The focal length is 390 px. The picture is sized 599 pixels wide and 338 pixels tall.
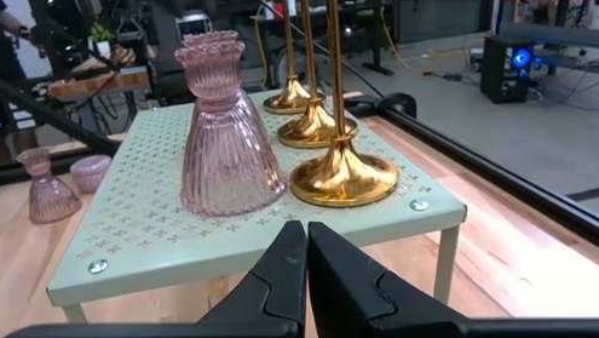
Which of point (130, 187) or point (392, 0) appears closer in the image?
point (130, 187)

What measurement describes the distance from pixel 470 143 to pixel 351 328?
9.296 feet

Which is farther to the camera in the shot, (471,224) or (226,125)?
(471,224)

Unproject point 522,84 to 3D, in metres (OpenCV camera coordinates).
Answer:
(1.787, -0.681, 3.279)

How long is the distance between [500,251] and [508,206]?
8.9cm

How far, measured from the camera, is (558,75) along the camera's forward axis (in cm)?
367.3

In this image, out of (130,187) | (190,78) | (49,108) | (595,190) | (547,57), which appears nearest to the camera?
(190,78)

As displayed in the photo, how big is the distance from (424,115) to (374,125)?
266.0 cm

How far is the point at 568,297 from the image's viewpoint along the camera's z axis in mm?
326

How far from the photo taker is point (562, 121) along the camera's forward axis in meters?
2.866

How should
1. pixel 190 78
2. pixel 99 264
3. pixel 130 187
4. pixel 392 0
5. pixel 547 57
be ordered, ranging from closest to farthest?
pixel 99 264, pixel 190 78, pixel 130 187, pixel 547 57, pixel 392 0

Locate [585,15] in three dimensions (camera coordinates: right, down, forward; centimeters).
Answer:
(219.1, -118.0, 316.7)

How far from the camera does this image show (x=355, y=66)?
498.4cm

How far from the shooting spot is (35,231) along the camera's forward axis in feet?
1.604

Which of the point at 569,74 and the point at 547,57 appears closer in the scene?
the point at 547,57

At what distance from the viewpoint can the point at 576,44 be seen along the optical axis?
2.975m

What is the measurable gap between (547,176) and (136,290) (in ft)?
8.085

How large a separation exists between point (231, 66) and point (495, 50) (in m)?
3.611

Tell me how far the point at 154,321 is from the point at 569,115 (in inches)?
132.61

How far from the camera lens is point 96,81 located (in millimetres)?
1514

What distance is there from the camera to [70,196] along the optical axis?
53.4 centimetres

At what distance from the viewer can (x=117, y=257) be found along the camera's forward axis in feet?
0.645

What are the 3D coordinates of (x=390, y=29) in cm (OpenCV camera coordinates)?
(114.1, -176.3, 509.9)
